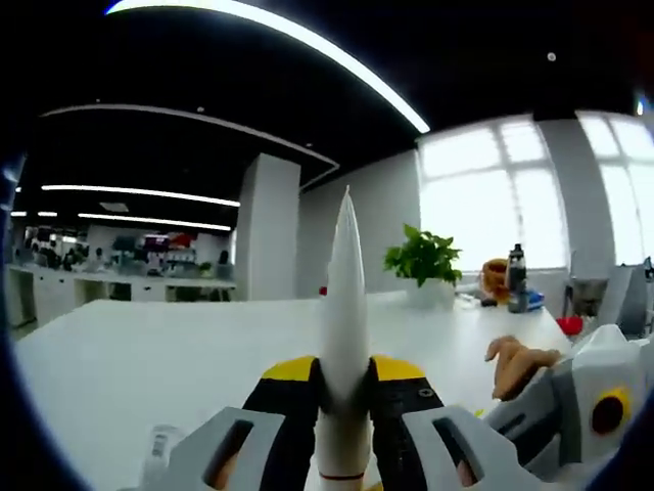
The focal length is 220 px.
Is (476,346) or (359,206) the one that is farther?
(359,206)

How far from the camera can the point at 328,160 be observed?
123.66 inches

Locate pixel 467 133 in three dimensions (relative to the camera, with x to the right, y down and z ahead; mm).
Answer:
(1575, -1513, 1950)

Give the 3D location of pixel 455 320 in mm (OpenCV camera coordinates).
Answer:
(370, 195, 589)

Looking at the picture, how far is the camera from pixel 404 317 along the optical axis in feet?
2.280

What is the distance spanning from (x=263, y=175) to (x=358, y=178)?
4.794 ft

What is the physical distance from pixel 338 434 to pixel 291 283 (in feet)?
10.058

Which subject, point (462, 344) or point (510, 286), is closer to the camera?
point (462, 344)

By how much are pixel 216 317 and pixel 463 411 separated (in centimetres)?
68.8

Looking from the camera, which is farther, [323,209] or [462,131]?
[323,209]

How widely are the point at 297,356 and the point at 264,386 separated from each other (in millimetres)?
304

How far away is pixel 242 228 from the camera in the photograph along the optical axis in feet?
9.548

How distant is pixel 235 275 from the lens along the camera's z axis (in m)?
2.970

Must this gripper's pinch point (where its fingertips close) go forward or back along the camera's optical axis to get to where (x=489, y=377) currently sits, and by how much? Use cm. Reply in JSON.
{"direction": "forward", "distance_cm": 8.8}

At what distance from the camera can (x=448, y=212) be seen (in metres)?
2.187

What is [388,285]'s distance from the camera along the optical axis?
2.712 metres

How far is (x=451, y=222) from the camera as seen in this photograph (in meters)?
2.155

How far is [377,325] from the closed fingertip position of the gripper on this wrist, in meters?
0.497

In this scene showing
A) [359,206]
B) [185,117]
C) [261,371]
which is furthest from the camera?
[359,206]

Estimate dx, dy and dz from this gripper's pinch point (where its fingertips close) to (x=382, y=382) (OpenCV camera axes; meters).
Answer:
(0.021, 0.000, -0.048)

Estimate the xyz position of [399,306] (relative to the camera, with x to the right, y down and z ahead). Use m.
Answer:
(0.277, 0.215, 0.931)

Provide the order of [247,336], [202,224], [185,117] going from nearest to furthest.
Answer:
[247,336]
[185,117]
[202,224]

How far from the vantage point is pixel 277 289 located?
289.9 centimetres

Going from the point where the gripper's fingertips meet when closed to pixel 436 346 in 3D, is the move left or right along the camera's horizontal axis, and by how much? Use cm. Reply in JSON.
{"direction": "right", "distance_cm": 20.5}

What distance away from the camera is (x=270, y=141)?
8.605 ft

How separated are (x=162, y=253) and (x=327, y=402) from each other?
205.90 inches

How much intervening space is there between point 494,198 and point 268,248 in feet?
9.301
